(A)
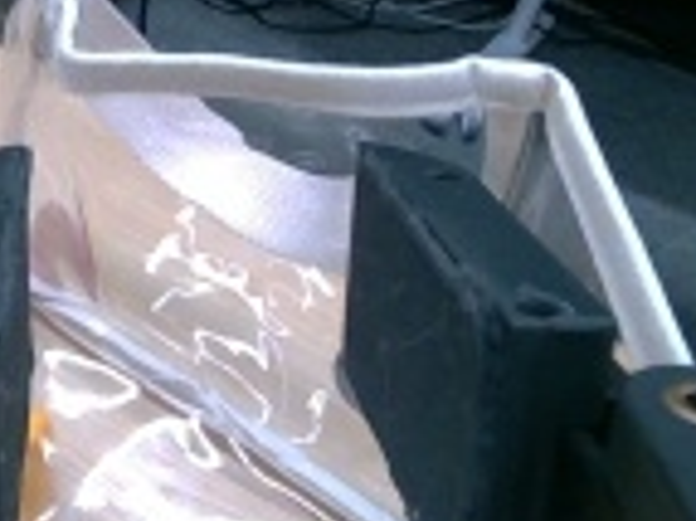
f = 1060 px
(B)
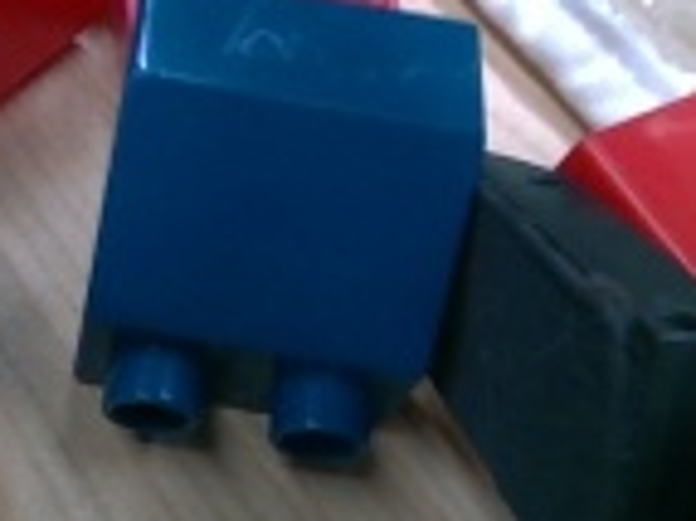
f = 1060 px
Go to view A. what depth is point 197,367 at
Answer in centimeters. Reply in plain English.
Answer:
The depth at point 197,367 is 40.2cm.
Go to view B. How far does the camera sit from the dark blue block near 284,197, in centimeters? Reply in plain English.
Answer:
The dark blue block near 284,197 appears at a camera distance of 8.0cm.
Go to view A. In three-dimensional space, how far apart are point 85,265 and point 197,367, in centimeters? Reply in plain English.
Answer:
As the crow flies, point 85,265 to point 197,367 is 6.2cm.
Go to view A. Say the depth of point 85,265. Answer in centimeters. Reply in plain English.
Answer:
Point 85,265 is at a depth of 41.6cm.
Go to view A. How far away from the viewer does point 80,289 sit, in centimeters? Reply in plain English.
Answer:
Point 80,289 sits 40.9cm from the camera.
